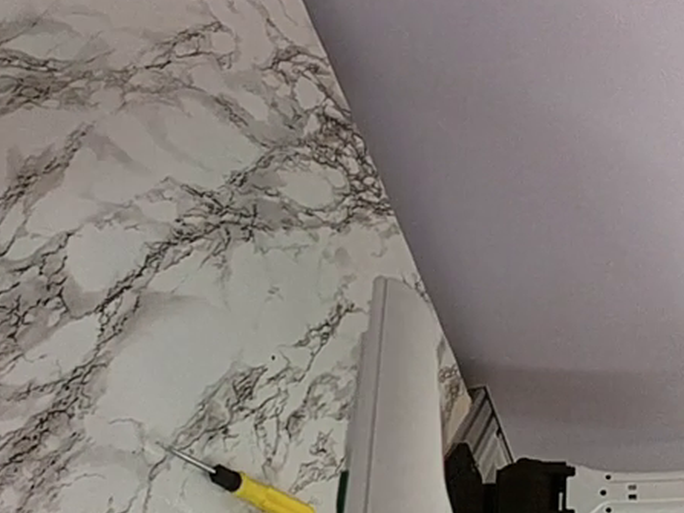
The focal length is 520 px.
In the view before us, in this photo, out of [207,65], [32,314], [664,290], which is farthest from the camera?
[664,290]

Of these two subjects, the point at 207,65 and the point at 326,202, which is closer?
the point at 207,65

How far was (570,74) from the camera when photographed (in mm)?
522

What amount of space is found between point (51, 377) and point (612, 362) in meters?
0.608

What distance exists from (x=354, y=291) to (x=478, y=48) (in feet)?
1.056

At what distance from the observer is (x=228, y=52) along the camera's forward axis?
478 millimetres

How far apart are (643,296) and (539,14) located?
0.354 meters

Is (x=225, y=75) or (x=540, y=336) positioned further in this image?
(x=540, y=336)

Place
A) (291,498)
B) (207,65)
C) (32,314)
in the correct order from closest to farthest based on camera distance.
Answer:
(32,314) → (291,498) → (207,65)

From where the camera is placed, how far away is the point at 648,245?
52.7 centimetres

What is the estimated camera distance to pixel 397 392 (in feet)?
0.344

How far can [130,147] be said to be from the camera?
14.14 inches

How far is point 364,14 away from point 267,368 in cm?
46.7

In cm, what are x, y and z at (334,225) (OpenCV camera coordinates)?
(-0.8, -3.1, 53.1)

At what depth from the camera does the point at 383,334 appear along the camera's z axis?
127 millimetres

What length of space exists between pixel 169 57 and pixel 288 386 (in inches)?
11.74

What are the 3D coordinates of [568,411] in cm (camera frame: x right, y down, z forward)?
(30.7, 20.9, 63.5)

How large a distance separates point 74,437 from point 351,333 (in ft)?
0.955

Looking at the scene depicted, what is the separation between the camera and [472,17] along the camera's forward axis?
560 mm

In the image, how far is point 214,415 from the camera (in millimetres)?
348

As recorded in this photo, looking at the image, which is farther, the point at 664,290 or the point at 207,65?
the point at 664,290

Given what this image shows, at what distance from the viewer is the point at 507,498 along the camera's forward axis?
44.0cm

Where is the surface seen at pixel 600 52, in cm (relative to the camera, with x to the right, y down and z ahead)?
(28.1, -23.3, 49.7)
